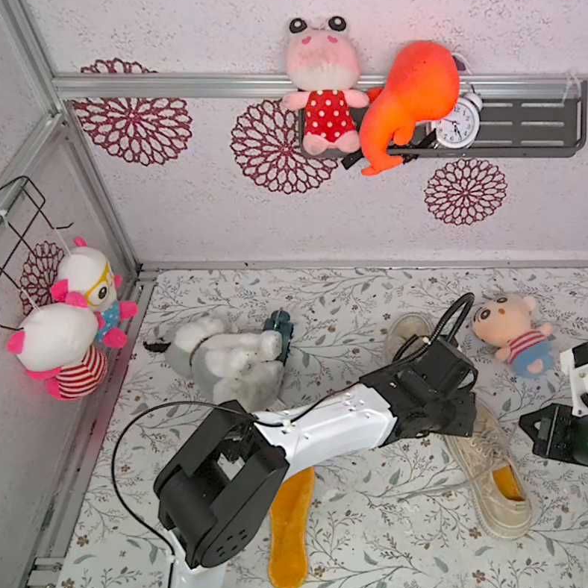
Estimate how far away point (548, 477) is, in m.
0.926
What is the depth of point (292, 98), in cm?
87.3
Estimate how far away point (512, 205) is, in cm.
117.8
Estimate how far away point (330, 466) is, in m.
0.937
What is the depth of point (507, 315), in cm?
104.3
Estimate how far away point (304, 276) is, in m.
1.221
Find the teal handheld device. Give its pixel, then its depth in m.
(279, 321), 1.020 m
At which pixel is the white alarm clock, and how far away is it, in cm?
(460, 129), 91.9 cm
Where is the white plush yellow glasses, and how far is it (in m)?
(86, 278), 0.946 m
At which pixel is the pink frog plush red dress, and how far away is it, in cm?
(324, 60), 83.5 cm
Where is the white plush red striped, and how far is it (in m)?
(54, 345), 0.867 m
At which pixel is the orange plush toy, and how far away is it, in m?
(421, 86), 0.843 m
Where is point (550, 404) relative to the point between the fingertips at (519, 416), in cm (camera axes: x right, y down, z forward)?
0.9, -3.2, -10.0
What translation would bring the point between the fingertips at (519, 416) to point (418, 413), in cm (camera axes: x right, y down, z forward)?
-14.4, -1.7, -8.1
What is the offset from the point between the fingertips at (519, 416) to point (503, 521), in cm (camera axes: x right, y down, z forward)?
-0.4, 17.2, 7.6
